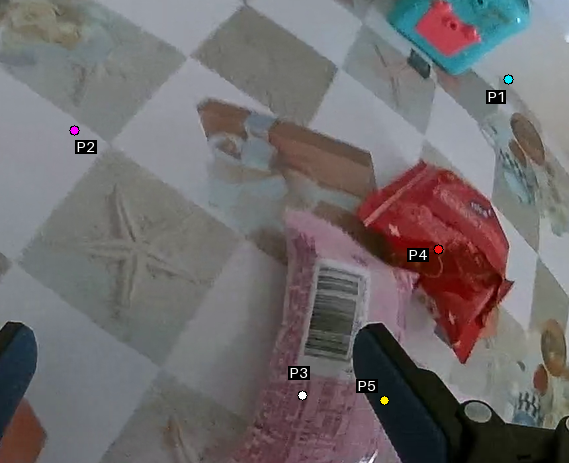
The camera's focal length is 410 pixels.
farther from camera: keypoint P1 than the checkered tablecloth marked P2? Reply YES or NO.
YES
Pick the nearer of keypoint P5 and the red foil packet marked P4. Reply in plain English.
Looks like keypoint P5.
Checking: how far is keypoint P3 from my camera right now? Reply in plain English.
It's roughly 12.7 cm from the lens.
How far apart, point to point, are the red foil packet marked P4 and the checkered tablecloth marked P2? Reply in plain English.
roughly 15.8 cm
